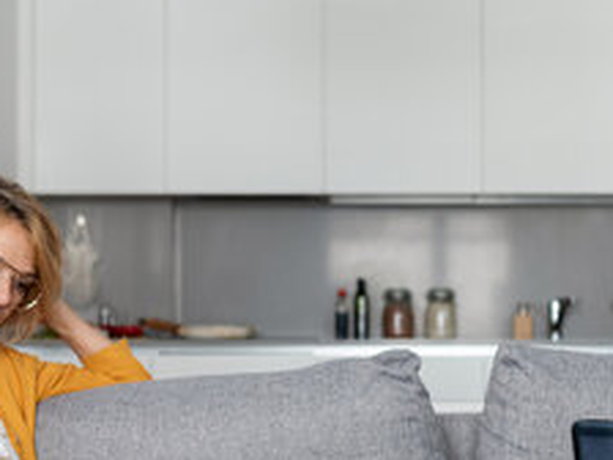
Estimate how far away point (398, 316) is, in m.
5.453
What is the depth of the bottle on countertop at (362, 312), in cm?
548.4
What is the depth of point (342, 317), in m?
5.516
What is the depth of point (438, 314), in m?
5.488
